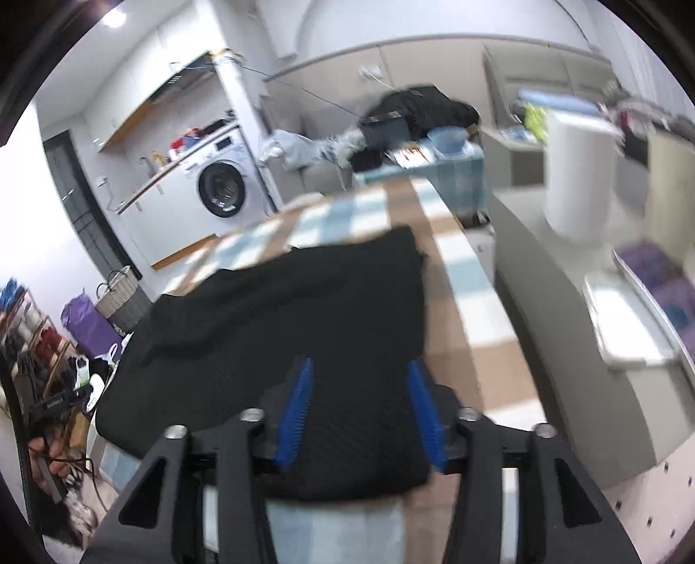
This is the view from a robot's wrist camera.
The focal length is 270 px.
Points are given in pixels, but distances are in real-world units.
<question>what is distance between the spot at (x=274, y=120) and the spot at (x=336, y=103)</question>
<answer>roughly 67.4 centimetres</answer>
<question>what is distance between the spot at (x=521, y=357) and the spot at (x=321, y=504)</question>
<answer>roughly 19.8 centimetres</answer>
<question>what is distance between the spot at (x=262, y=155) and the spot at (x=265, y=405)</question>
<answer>roughly 189.0 centimetres</answer>
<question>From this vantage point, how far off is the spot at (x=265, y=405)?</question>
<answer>The spot at (x=265, y=405) sits about 8.3 centimetres away.</answer>
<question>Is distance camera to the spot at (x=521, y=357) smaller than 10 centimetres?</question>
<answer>No.</answer>
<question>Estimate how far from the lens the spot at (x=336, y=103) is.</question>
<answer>Maybe 193.2 centimetres.</answer>
